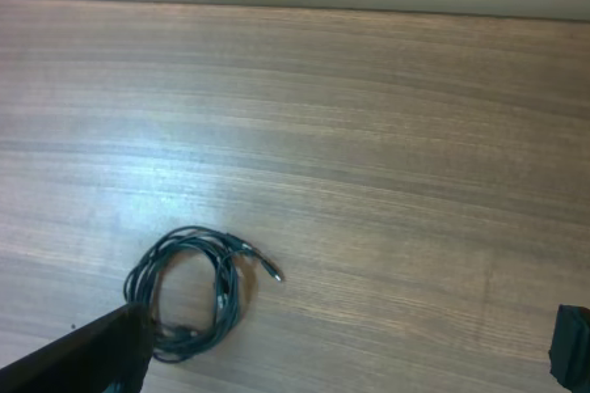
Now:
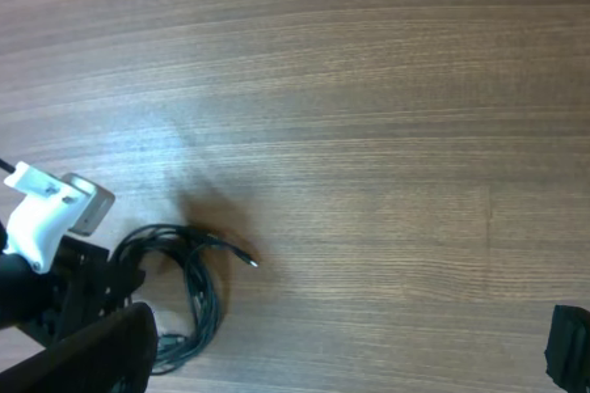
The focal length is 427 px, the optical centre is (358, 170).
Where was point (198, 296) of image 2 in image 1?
[222, 297]
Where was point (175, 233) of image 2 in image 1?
[213, 237]
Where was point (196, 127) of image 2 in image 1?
[253, 153]
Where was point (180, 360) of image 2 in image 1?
[189, 353]
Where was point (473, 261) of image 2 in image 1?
[470, 312]
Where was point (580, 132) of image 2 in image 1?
[574, 221]
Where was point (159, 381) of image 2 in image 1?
[166, 371]
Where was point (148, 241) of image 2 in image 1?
[188, 240]
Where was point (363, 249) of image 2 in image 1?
[376, 284]
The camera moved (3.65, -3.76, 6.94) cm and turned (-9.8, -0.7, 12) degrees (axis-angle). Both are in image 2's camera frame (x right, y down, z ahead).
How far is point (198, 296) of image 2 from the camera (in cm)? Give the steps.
Match in image 1: (222, 297)
Lens distortion: small
With the camera's turn undone = (222, 297) rotated by (9.8, 0.7, -12) degrees = (254, 244)
Parallax in x = 254 − 198 = 56 px
Pixels from centre = 254 − 358 = -104 px
Depth = (focal length × move right − pixels from centre × move ahead) / parallax = (427 × 3.65 − (-104) × 6.94) / 56 = (1558.55 − (-721.76)) / 56 = 2280.31 / 56 = 40.7 cm
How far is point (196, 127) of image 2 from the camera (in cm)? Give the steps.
Match in image 1: (253, 153)
Lens distortion: small
With the camera's turn undone = (253, 153) rotated by (9.8, 0.7, -12) degrees = (248, 102)
Parallax in x = 248 − 196 = 52 px
Pixels from centre = 248 − 358 = -110 px
Depth = (focal length × move right − pixels from centre × move ahead) / parallax = (427 × 3.65 − (-110) × 6.94) / 52 = (1558.55 − (-763.4)) / 52 = 2321.95 / 52 = 44.7 cm
